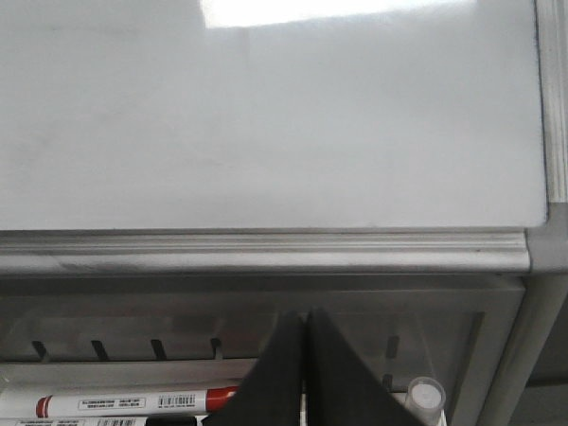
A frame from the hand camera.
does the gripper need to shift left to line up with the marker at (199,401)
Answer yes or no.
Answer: yes
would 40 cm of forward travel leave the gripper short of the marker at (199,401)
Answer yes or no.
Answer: no
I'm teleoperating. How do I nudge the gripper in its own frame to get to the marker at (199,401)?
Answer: left 6.9 cm, down 15.1 cm, forward 14.7 cm
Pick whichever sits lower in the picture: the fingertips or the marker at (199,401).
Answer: the marker at (199,401)
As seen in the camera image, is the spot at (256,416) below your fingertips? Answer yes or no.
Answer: yes
